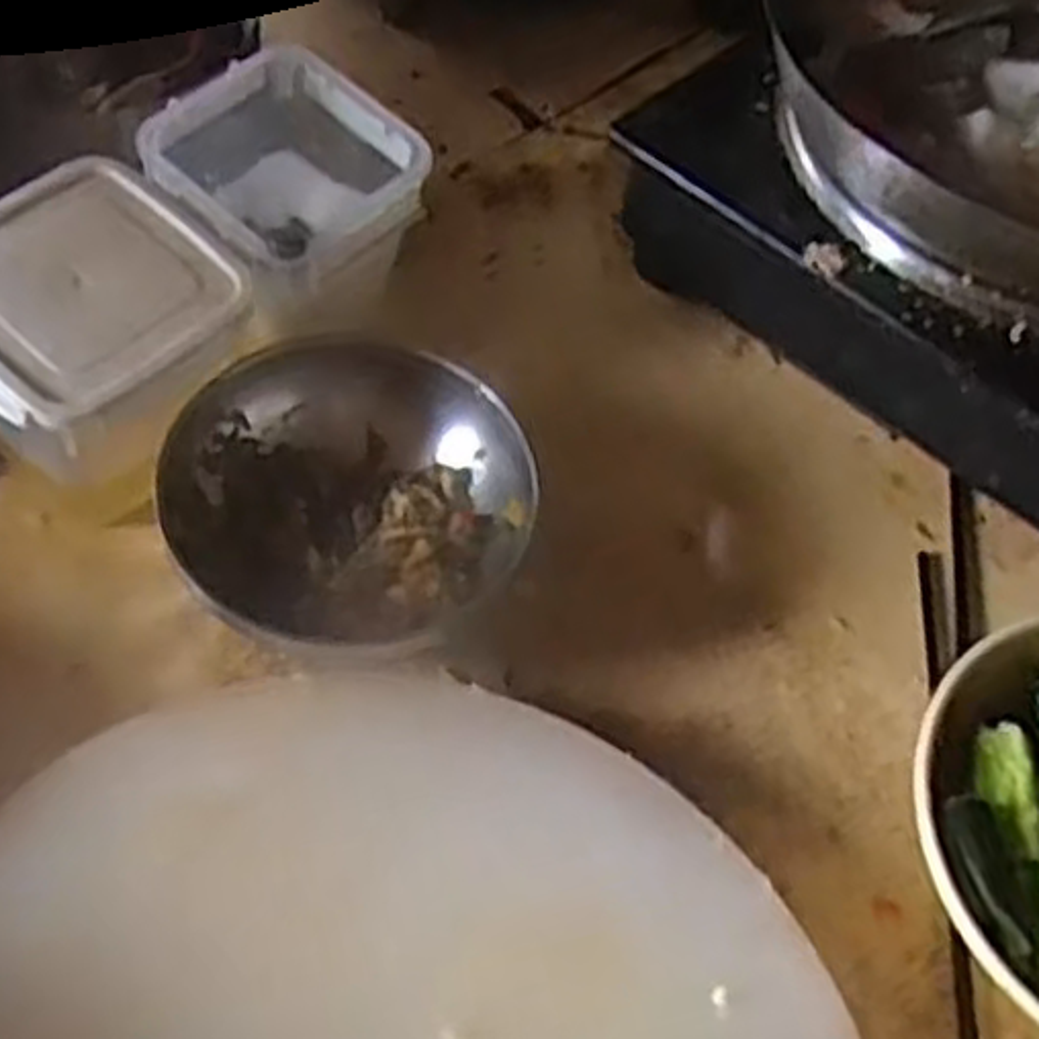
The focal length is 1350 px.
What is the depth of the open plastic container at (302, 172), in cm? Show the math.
Endpoints: (219, 73), (381, 288)
Real size ≈ 14.3 cm
Apparent size = √((381 - 219)² + (288 - 73)²) = 269 px
Distance = focal length × real size / apparent size = 1350 × 14.3 / 269 = 71.8 cm
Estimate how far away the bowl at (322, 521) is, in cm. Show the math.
Endpoints: (154, 500), (539, 500)
Real size ≈ 18.3 cm
Apparent size = 539 - 154 = 385 px
Distance = focal length × real size / apparent size = 1350 × 18.3 / 385 = 64.2 cm
